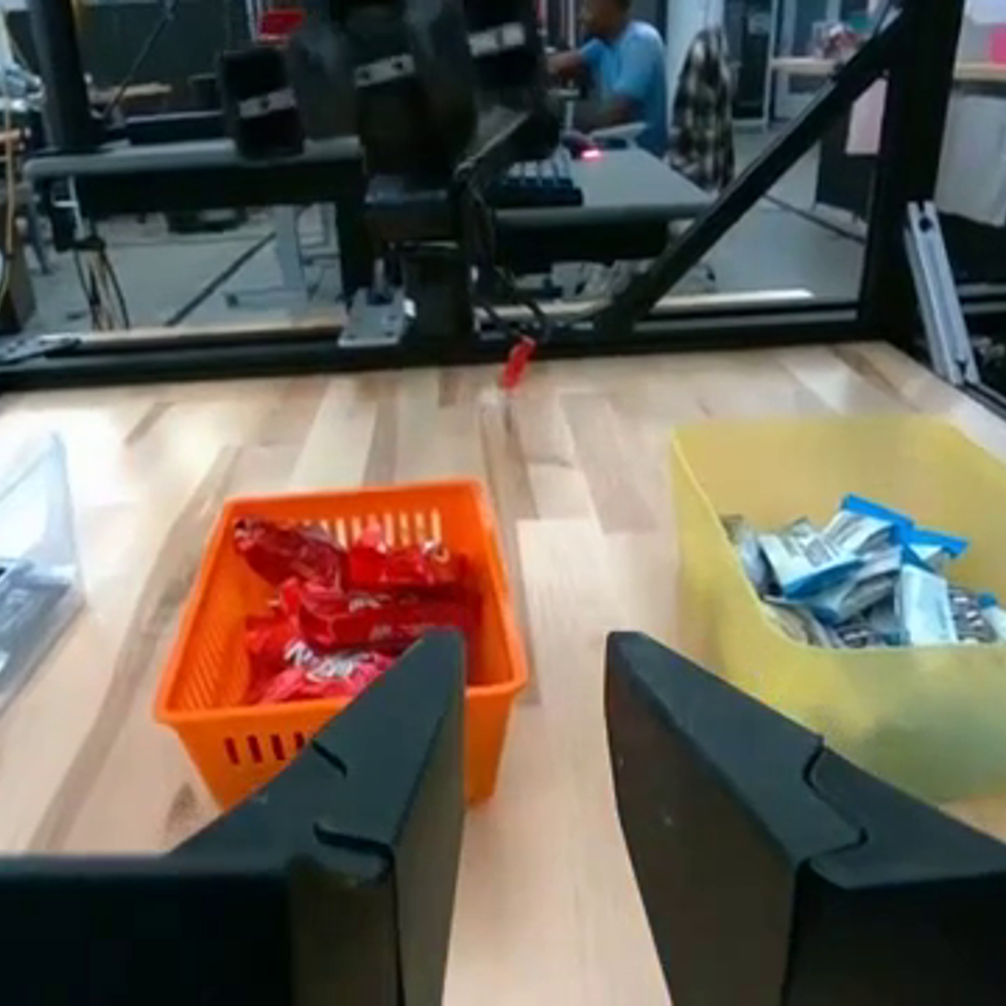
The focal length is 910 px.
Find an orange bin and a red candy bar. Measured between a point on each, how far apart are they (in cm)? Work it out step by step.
Orange bin: at (244, 739), depth ≈ 27.1 cm
Red candy bar: at (412, 568), depth ≈ 33.1 cm
Difference in the image plane ≈ 6.7 cm
Depth difference = 33.1 - 27.1 = 6.0 cm
Straight-line distance = √(difference in the image plane² + depth difference²) = √(6.7² + 6.0²) = 9.0 cm
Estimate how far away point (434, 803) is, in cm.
7.2
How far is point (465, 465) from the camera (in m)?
0.561
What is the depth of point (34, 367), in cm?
74.7
